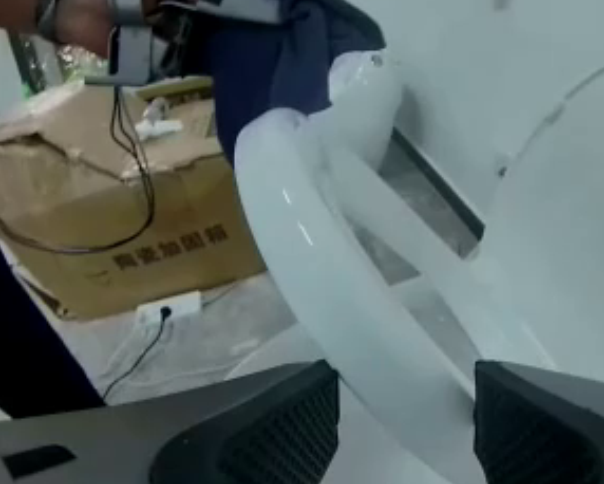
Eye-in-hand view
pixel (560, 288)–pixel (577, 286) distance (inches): 1.1
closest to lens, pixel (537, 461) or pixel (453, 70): pixel (537, 461)
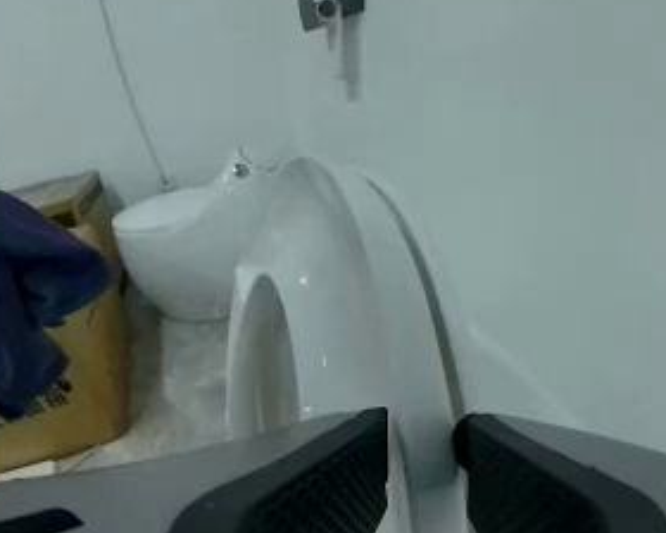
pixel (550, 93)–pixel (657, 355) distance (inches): 11.6
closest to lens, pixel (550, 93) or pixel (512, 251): pixel (550, 93)
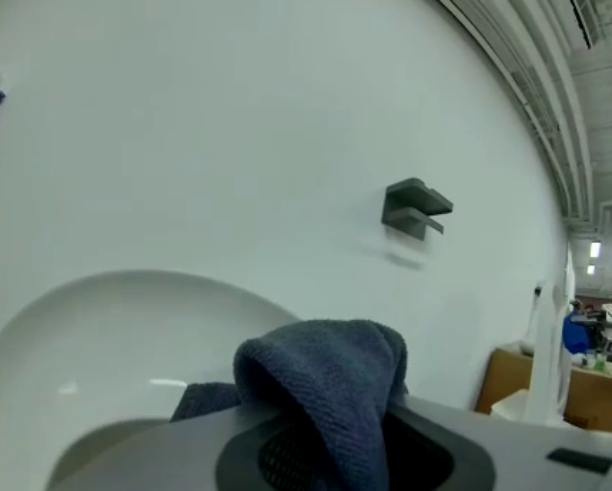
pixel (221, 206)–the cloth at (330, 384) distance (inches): 14.6
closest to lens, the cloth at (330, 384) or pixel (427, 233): cloth at (330, 384)
